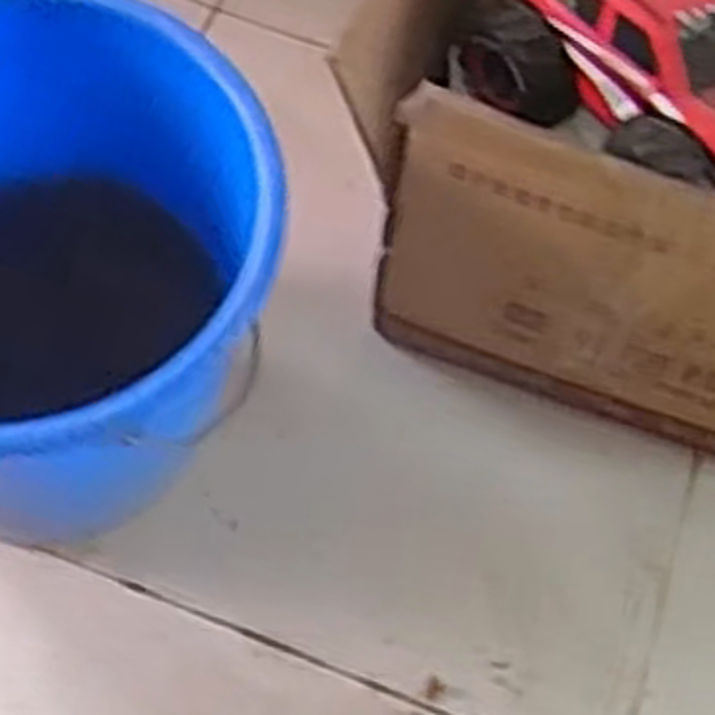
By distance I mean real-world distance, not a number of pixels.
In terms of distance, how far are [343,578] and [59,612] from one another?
23.7 centimetres

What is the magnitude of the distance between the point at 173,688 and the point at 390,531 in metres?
0.22

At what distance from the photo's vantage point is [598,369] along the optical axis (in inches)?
43.41

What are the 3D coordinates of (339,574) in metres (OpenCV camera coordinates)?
(-0.015, 0.183, 1.115)

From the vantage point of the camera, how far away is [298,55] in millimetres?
1360

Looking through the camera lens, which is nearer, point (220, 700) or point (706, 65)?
point (706, 65)

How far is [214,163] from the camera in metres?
0.96

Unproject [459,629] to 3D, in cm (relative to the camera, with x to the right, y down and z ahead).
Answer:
(8.3, 22.4, 109.7)

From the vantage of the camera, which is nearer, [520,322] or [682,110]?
[682,110]

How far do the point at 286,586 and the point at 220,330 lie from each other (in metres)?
0.36

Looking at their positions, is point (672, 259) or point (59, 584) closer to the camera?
point (672, 259)

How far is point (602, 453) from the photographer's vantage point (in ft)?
3.83

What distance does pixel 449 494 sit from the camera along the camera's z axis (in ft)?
3.77

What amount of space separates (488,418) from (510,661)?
0.21 metres

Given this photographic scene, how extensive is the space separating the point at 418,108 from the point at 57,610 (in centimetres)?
51.4

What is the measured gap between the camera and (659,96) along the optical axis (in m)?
0.91

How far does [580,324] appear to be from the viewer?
1049 mm

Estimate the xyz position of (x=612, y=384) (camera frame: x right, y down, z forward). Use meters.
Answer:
(0.215, 0.022, 1.117)

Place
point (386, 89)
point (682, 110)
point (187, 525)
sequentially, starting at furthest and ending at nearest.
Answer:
point (187, 525), point (386, 89), point (682, 110)

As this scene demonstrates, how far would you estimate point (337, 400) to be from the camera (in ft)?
3.88

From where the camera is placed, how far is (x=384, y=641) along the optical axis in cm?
109.2

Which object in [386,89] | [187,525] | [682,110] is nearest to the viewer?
[682,110]

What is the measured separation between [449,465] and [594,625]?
0.18 metres
